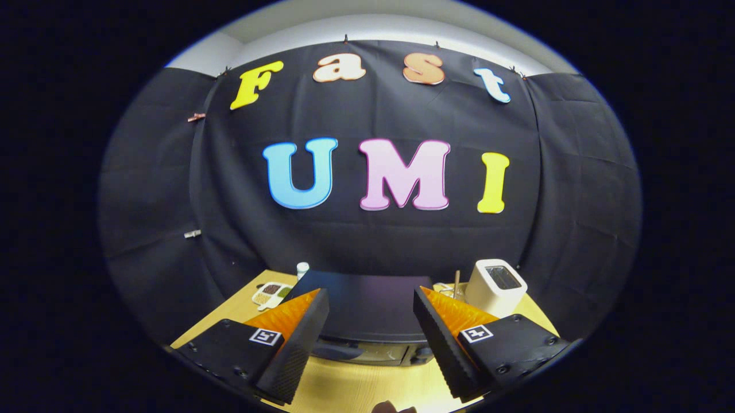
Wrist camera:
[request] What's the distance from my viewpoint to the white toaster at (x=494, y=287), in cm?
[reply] Depth: 40.2 cm.
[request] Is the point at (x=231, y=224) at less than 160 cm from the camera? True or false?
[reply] True.
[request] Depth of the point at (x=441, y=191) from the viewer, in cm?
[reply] It's roughly 76.6 cm from the lens.
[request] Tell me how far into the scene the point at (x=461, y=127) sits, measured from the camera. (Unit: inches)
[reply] It's about 27.1 in away.
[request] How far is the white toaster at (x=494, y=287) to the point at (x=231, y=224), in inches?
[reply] Close to 44.9 in.
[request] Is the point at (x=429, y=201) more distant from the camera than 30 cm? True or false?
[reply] True.
